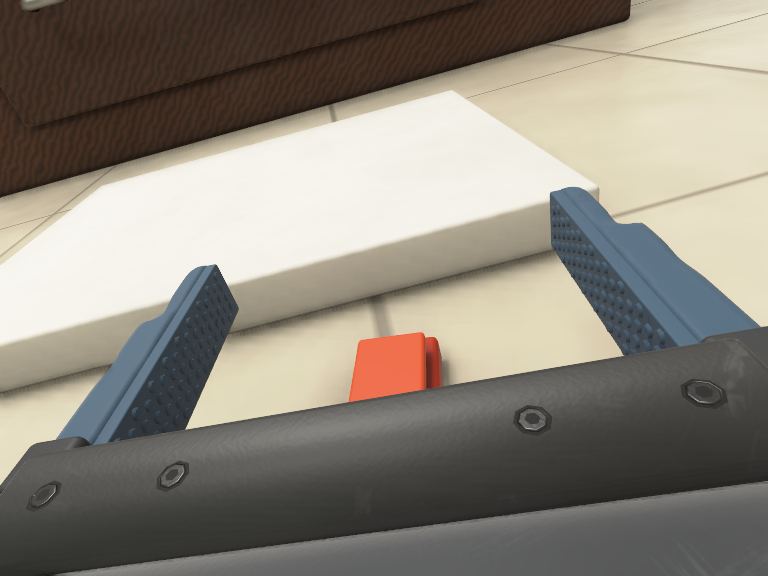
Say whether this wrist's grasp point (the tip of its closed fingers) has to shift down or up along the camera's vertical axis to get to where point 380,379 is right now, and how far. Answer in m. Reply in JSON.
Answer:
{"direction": "down", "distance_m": 0.047}

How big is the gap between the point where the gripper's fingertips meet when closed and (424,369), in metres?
0.053

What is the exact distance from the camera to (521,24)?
0.819 m

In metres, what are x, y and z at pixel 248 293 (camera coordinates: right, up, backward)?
(-0.079, -0.003, -0.261)

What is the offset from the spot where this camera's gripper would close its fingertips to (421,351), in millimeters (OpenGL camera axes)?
(16, -37, -33)

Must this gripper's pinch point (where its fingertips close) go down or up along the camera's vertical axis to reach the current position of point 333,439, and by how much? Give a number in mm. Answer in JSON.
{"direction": "down", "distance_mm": 32}

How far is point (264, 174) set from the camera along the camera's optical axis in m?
0.427

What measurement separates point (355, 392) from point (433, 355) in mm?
41

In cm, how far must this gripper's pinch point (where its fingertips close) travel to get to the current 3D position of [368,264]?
10.8

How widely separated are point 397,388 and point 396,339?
28 millimetres

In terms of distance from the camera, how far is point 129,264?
316 millimetres

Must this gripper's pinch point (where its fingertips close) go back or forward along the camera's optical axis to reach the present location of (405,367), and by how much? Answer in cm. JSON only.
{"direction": "forward", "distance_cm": 2.7}

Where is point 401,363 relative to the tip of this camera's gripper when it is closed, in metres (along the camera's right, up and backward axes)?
(0.008, -0.042, -0.029)

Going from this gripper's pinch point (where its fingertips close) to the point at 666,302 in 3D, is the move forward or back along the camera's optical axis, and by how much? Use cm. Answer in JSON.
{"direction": "back", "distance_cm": 6.5}

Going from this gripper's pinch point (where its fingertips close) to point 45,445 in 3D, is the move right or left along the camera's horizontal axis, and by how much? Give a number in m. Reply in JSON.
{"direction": "left", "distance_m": 0.067}

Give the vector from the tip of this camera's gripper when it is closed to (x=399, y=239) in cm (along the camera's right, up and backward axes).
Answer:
(0.9, 1.6, -10.2)

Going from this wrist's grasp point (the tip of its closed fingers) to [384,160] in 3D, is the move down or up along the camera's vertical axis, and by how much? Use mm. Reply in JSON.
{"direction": "up", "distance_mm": 95}

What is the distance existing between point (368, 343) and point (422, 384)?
0.036 meters

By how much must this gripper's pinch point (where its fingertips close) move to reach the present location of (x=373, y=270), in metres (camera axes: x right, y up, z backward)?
(-0.005, -0.001, -0.110)

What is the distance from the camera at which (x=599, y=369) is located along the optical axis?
62 mm
